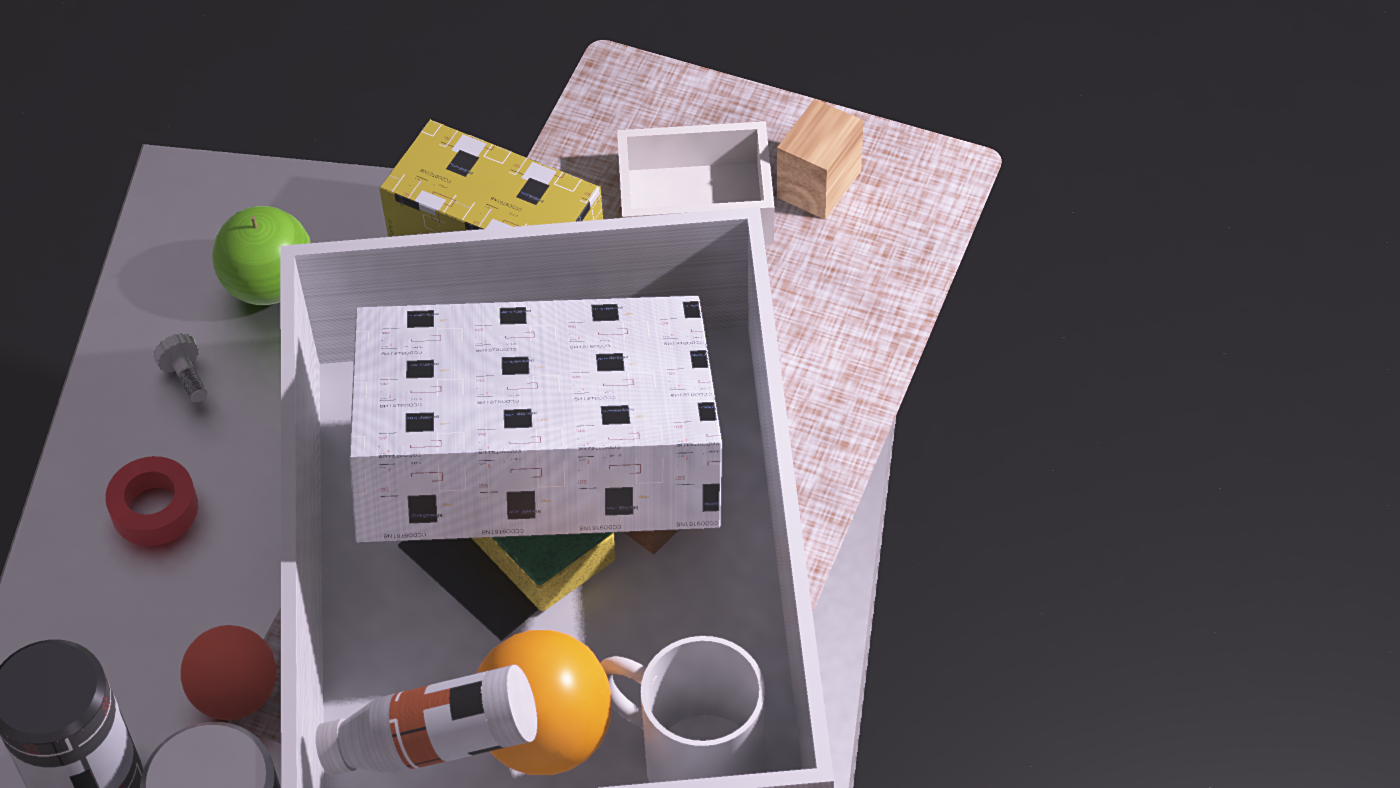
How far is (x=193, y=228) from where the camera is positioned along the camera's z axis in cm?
185.4

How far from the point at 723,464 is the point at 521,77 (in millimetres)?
1205

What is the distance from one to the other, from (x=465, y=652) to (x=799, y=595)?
23.5 centimetres

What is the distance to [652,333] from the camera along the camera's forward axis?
1.630m

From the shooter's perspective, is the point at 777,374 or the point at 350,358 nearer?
the point at 777,374

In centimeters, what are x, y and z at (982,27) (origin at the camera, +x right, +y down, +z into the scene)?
(30.0, -39.0, 288.7)

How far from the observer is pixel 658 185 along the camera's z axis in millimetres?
1863

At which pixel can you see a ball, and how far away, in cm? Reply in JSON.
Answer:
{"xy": [228, 672], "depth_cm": 159.6}

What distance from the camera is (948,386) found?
2624mm

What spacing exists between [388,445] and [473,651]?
0.187 metres

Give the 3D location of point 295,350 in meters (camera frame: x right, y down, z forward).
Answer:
(-0.246, -0.026, 1.650)

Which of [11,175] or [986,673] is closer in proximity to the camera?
[986,673]

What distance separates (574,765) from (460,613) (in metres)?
0.169

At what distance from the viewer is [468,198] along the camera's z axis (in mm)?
1763

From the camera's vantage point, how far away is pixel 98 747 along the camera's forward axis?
1.530 metres

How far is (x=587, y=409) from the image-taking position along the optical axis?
61.44 inches

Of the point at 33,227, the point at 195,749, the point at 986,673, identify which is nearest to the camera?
the point at 195,749

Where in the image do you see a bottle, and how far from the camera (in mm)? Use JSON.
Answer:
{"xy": [432, 724], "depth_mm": 1481}

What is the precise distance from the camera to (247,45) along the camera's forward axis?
9.487 feet
